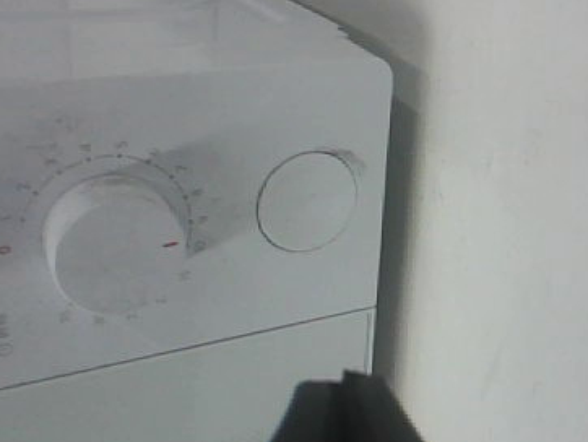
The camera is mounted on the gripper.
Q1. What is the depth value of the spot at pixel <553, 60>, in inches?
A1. 8.4 inches

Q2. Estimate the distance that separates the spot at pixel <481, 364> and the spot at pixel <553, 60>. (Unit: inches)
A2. 4.0 inches

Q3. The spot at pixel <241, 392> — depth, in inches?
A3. 11.3 inches

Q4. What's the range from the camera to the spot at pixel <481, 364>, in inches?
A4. 10.3 inches

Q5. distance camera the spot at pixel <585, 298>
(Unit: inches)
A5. 8.4 inches

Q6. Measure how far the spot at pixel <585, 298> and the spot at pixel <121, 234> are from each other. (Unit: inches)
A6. 5.0 inches

